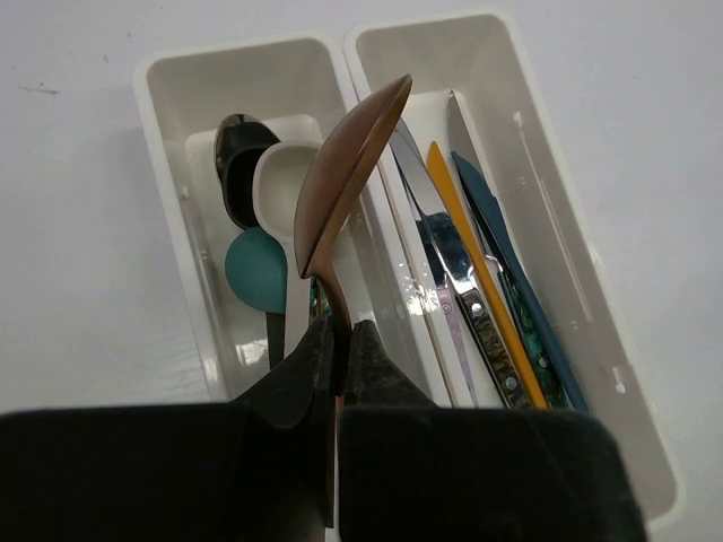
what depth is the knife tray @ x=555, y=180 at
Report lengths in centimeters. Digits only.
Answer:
22.6
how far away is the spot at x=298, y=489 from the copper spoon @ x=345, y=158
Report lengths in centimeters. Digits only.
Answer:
7.4
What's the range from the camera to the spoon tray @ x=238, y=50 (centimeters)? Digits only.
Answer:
21.1
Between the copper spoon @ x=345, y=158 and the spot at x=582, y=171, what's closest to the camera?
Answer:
copper spoon @ x=345, y=158
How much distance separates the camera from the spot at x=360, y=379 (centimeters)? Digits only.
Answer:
9.2
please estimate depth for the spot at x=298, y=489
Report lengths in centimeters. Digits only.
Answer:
6.2
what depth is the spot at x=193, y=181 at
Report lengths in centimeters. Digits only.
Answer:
25.0
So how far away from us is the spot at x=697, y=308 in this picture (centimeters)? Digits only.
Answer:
29.3
